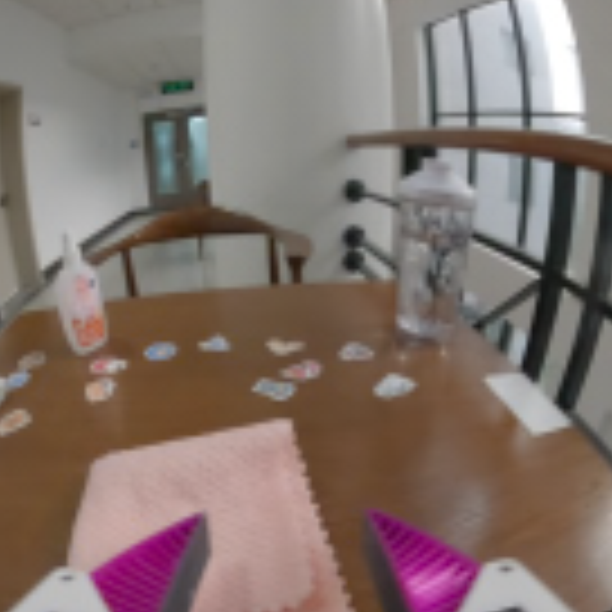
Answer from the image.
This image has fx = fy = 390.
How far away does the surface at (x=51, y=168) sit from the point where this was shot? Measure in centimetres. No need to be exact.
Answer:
It's roughly 345 centimetres from the lens.
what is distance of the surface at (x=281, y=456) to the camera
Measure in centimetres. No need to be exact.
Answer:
23 centimetres, roughly.
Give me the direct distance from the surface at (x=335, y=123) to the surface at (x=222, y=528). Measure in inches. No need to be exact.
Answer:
58 inches or so.
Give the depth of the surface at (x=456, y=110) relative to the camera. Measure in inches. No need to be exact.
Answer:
Looks like 189 inches.
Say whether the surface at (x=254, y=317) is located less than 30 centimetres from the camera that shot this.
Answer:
no
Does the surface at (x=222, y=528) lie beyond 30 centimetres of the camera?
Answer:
no
